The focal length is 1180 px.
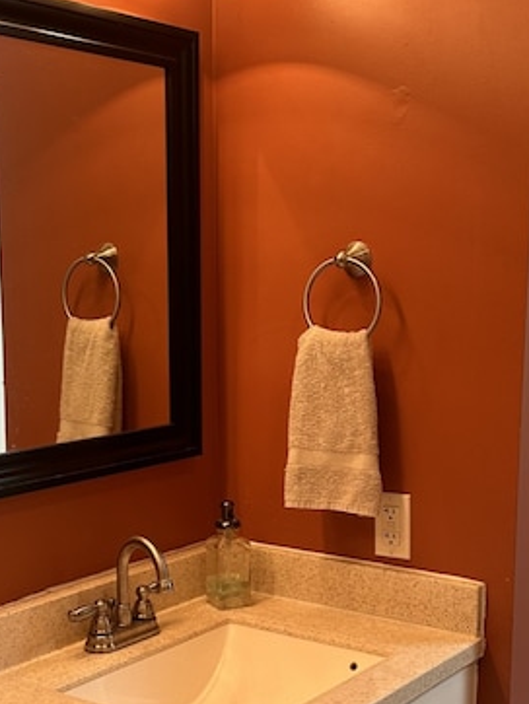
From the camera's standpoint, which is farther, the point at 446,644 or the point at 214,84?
the point at 214,84

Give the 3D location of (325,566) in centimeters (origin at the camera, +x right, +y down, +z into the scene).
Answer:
(11, 40, 216)

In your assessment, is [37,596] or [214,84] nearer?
[37,596]

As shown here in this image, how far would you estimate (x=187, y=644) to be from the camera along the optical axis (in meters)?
2.00

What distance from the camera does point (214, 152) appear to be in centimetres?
228

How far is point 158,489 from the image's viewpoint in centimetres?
216

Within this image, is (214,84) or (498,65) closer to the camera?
(498,65)

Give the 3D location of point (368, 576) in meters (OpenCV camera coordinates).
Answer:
(0.19, 0.41, 2.10)

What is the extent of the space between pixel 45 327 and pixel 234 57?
0.68 m

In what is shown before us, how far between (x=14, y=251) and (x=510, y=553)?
0.94 m

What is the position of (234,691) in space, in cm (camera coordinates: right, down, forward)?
(-5, 59, 200)

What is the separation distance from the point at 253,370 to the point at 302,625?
1.65ft

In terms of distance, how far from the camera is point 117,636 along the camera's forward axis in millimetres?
1932

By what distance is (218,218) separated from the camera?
7.52ft

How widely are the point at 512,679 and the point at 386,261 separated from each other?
0.75 metres

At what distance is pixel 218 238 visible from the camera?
2294 millimetres

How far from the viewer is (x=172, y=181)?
7.12 feet

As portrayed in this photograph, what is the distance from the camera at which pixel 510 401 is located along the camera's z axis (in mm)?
1940

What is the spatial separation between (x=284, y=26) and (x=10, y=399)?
85 cm

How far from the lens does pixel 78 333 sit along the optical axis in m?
1.98

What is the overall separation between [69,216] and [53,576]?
59 centimetres
